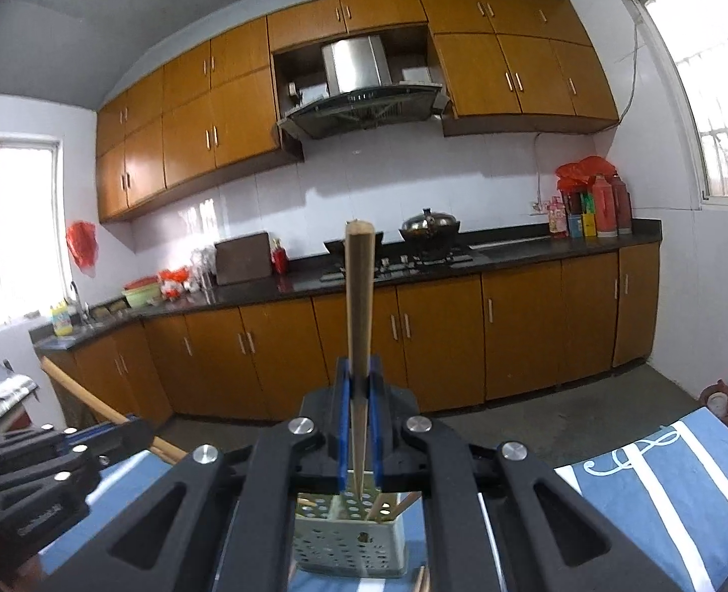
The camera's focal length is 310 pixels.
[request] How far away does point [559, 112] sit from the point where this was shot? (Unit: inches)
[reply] I'd estimate 47.3 inches.
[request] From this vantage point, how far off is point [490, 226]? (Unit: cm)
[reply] Around 173.4 centimeters.
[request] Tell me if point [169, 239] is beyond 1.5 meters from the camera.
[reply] yes
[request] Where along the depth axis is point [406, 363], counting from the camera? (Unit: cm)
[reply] Point [406, 363] sits about 139.2 centimeters away.
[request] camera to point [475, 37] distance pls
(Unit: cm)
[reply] Point [475, 37] sits about 114.9 centimeters away.
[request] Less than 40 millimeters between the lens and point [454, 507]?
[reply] no
